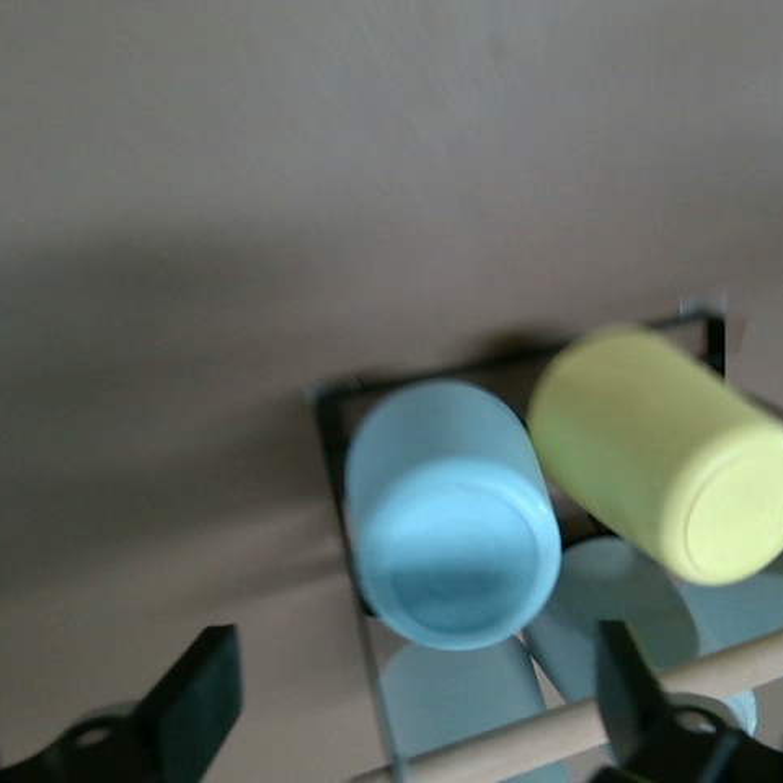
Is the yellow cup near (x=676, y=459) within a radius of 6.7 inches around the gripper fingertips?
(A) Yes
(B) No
(A) Yes

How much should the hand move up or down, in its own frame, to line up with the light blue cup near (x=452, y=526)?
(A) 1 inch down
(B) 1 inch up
(B) 1 inch up

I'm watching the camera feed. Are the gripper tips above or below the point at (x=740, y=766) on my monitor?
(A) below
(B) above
(B) above

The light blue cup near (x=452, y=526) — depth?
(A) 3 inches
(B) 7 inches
(B) 7 inches

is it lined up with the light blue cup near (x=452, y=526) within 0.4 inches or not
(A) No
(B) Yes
(A) No

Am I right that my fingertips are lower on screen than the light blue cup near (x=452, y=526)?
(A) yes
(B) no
(A) yes

